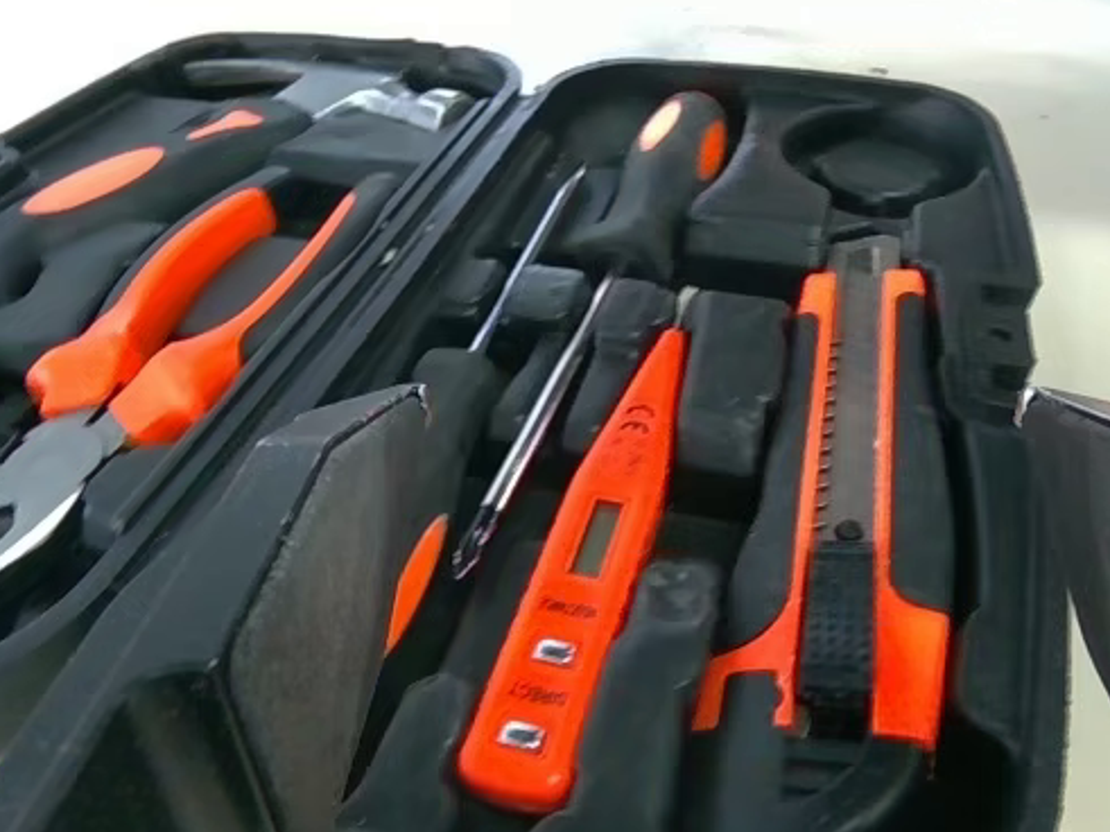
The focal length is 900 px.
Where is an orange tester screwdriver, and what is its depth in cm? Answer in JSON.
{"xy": [516, 754], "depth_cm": 12.9}
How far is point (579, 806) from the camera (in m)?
0.124
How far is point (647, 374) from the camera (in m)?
0.194
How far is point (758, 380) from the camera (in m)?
0.189
